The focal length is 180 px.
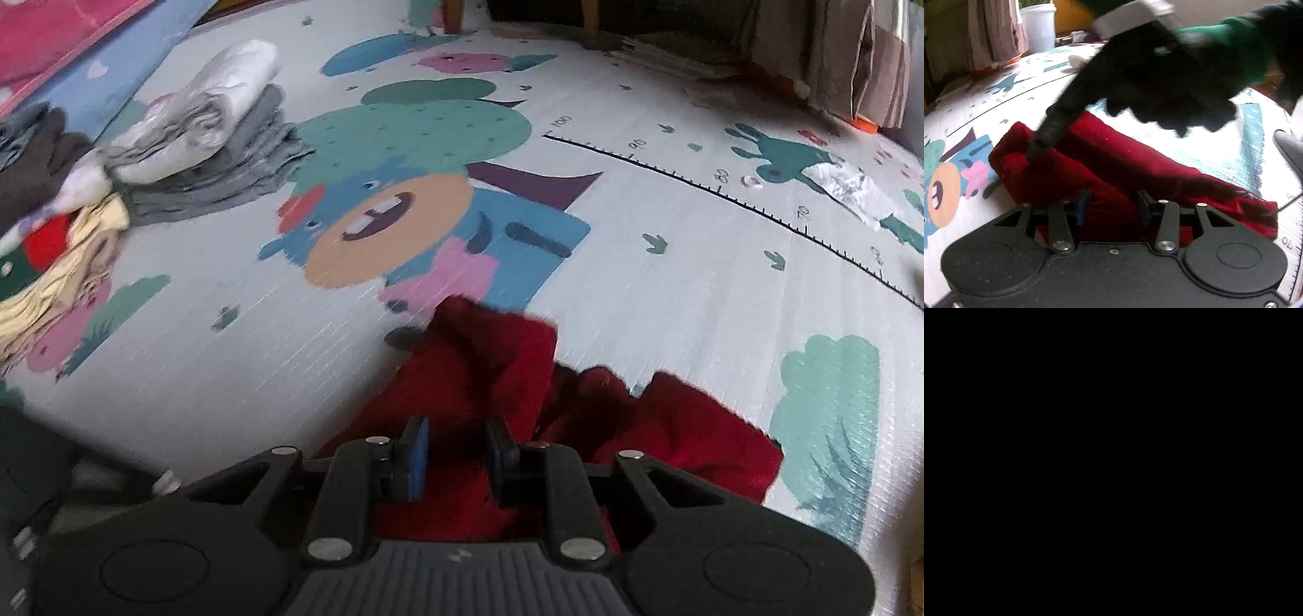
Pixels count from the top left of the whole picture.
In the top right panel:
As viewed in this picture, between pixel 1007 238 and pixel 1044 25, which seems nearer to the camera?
pixel 1007 238

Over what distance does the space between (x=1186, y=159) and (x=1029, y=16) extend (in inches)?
48.32

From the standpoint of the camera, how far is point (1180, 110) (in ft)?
0.435

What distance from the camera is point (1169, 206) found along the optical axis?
9.7cm

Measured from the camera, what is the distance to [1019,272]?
41mm

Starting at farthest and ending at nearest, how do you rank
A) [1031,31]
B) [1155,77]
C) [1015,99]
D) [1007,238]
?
1. [1031,31]
2. [1015,99]
3. [1155,77]
4. [1007,238]

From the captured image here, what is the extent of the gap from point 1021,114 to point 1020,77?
0.345 meters

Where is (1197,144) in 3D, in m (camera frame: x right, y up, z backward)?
(0.148, 0.016, -0.292)

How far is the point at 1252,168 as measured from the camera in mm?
247

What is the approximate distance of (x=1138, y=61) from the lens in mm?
107

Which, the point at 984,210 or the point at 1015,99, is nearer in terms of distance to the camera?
the point at 984,210

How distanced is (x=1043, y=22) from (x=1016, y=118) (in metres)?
0.994

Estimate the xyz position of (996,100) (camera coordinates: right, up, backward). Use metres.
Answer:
(-0.367, 0.165, -0.445)

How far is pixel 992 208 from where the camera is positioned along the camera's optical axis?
0.195 m

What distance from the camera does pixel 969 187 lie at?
0.710ft

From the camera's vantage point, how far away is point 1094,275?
4.6 cm

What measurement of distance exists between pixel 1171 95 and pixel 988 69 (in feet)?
3.155

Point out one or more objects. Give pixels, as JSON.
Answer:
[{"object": "red garment", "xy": [1113, 170]}]
